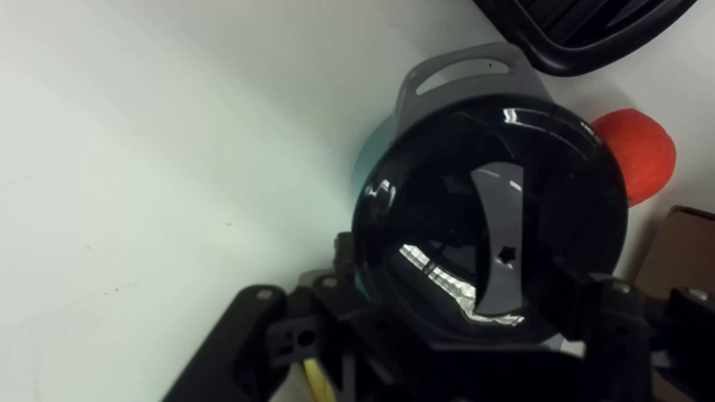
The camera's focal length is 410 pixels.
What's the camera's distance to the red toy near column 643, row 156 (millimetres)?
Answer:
201 millimetres
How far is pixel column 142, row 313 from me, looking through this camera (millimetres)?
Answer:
247 millimetres
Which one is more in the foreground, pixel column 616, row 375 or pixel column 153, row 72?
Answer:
Pixel column 616, row 375
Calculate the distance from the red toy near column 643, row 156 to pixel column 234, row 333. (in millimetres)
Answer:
205 millimetres
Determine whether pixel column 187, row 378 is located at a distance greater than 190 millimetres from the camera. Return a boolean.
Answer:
False
